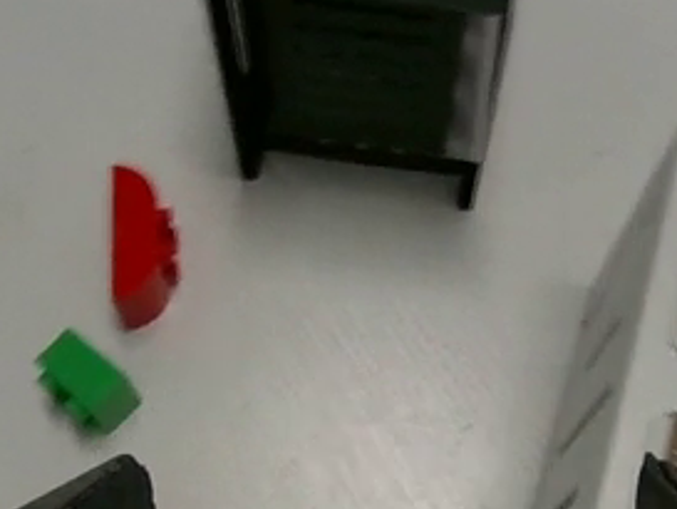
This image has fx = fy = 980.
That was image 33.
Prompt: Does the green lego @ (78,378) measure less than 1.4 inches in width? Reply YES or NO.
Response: YES.

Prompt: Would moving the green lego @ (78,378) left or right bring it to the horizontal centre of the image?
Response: Right.

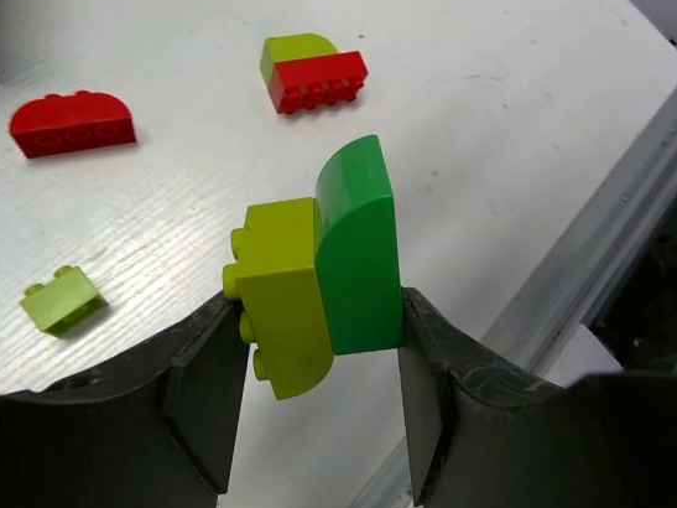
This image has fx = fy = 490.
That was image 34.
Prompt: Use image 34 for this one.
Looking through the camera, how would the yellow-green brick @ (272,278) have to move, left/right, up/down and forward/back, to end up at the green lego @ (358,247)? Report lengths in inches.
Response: Right 0.8 inches / up 0.3 inches / back 0.1 inches.

